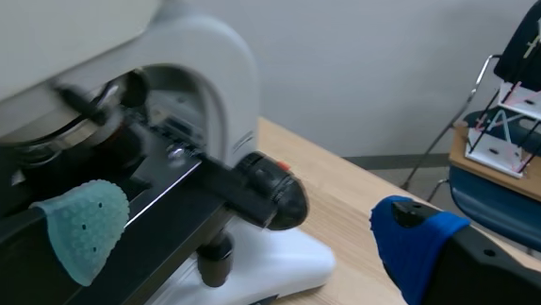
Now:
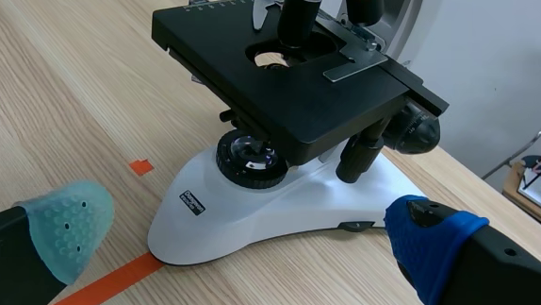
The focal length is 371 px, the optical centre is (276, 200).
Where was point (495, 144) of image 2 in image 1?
[437, 107]
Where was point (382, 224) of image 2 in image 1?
[288, 292]
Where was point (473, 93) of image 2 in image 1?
[402, 63]
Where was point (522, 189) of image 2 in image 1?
[469, 153]
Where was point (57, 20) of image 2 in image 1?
out of view
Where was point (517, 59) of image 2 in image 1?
[435, 21]
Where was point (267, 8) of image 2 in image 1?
hidden
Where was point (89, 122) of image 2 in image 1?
out of view
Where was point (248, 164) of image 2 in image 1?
out of view
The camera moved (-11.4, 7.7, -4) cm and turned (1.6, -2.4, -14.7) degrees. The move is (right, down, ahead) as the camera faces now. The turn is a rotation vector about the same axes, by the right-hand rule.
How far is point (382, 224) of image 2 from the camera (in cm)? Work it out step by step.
In image 1: (288, 292)
Lens distortion: small
With the camera's turn undone = (288, 292) rotated by (-1.6, 2.4, 14.7) degrees = (278, 305)
Shift in x = 278 - 382 = -104 px
Pixels from centre = 278 - 276 = 2 px
Depth = (focal length * move right - pixels from centre * move ahead) / shift = (371 * (-11.4) - 2 * (-4)) / (-104) = (-4229.4 - (-8)) / (-104) = -4221.4 / (-104) = 40.6 cm
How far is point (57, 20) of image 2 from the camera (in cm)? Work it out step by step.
In image 1: out of view, so can't triangulate
Depth ≈ 50.4 cm
